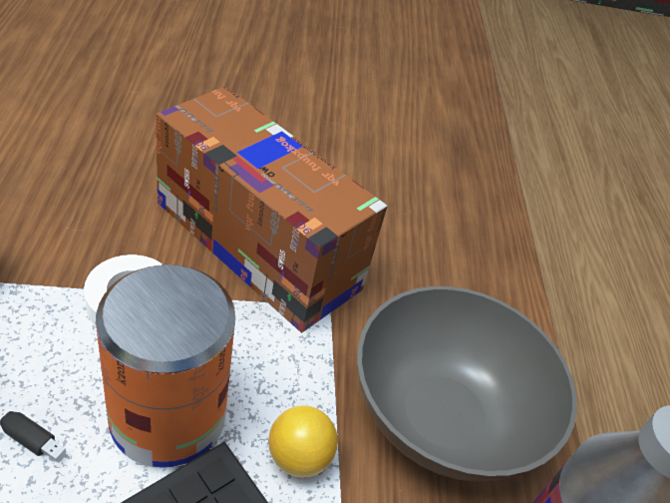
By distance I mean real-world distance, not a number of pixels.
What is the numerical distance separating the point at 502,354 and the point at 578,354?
1151 mm

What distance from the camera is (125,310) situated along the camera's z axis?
36.8cm

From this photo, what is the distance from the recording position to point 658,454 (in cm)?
30.5

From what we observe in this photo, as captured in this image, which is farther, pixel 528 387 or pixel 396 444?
pixel 528 387

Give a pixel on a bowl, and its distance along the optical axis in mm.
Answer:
(465,384), 505 mm

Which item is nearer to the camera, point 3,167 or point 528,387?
point 528,387

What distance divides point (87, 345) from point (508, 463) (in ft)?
0.952

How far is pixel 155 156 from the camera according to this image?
24.73 inches

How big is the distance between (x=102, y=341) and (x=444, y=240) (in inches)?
13.39

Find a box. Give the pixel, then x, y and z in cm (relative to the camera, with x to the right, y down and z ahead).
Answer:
(266,205), at (-4.6, -3.1, 47.2)

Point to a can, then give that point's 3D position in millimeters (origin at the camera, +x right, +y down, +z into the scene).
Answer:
(166, 362), at (-85, 56, 350)

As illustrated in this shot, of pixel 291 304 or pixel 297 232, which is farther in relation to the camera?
pixel 291 304

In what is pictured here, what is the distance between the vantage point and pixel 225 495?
0.404 metres

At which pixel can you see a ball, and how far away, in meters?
[303, 441], 0.411 meters

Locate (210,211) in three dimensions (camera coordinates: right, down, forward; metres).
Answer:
(-0.094, -0.031, 0.528)

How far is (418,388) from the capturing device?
496mm

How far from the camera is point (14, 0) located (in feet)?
2.532

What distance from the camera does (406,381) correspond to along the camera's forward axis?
0.497 meters

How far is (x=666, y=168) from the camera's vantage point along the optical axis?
7.021 feet

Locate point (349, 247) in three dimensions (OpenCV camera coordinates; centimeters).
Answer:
(1.0, -0.3, 48.5)

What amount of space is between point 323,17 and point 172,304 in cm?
58.1
